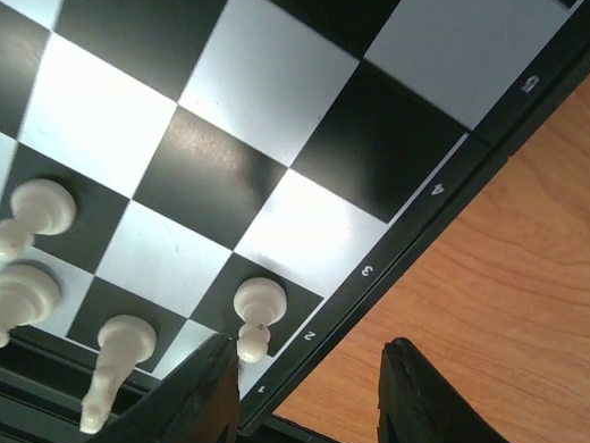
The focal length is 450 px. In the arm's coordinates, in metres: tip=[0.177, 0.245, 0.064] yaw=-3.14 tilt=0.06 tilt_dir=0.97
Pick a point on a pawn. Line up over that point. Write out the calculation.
Pawn: at (256, 312)
Where the gripper would land: (318, 258)
Gap right in the picture ≈ -0.018 m
Gap up in the picture ≈ -0.013 m
Picture right, in the arm's axes = (cos(yaw), sin(yaw)) = (cos(-3.14), sin(-3.14)) = (-1.000, -0.002)
Picture up, in the arm's axes = (-sin(yaw), cos(yaw)) = (0.002, -1.000)
Move = gap right · picture right + gap up · picture up = -0.018 · (-1.000, -0.002) + (-0.013) · (0.002, -1.000) = (0.018, 0.013) m
Target = tip + move = (0.177, 0.245) + (0.018, 0.013) = (0.195, 0.258) m
Distance to move = √(0.018² + 0.013²) = 0.022 m
Lined up before moving (within 0.02 m)? 0.022 ≥ 0.02, so no
